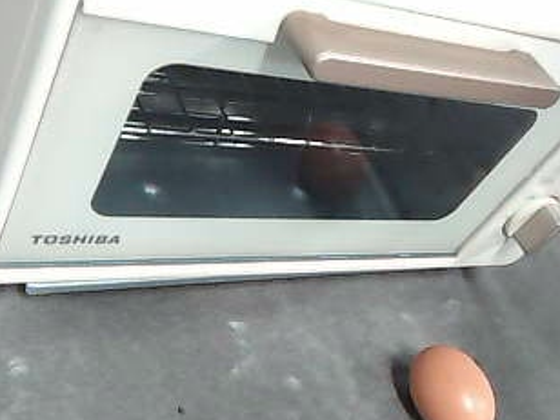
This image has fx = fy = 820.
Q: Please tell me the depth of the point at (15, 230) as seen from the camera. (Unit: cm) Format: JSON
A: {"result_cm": 35.1}
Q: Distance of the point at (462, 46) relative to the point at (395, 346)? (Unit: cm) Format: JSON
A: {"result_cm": 21.3}
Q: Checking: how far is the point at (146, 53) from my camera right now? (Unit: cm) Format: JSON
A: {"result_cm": 29.9}
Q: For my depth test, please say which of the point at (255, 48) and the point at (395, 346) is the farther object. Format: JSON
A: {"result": "point at (395, 346)"}
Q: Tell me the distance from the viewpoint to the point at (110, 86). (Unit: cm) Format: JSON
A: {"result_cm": 30.6}
